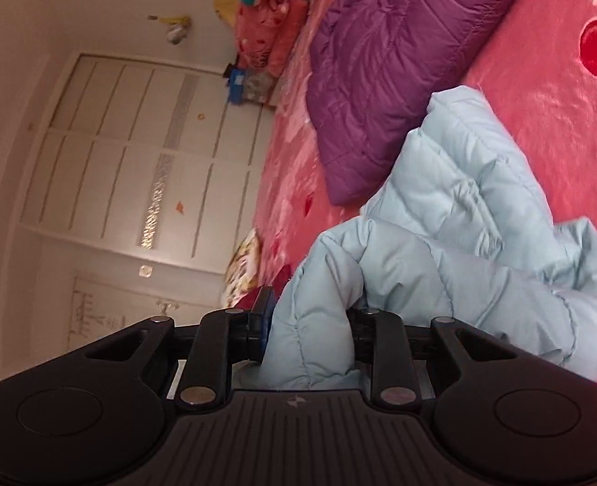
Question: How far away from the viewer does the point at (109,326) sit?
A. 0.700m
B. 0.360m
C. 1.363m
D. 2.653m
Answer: D

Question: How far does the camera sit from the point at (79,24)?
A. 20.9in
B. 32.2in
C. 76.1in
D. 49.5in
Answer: C

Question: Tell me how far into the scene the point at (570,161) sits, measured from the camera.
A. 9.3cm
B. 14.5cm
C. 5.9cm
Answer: B

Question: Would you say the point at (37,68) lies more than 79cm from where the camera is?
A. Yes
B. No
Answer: A

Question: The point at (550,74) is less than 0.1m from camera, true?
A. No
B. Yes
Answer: A

